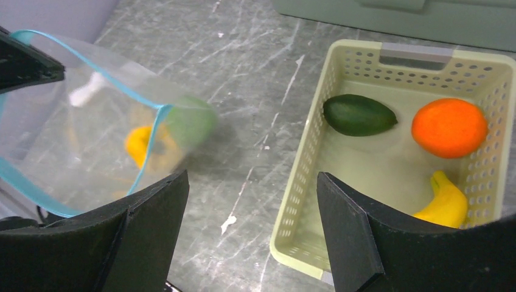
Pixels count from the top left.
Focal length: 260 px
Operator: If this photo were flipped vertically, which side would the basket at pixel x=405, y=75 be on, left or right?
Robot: Right
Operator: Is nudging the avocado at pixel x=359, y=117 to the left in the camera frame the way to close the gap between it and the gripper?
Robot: Yes
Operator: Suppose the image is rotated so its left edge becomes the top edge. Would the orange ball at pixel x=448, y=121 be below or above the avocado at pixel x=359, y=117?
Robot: Below
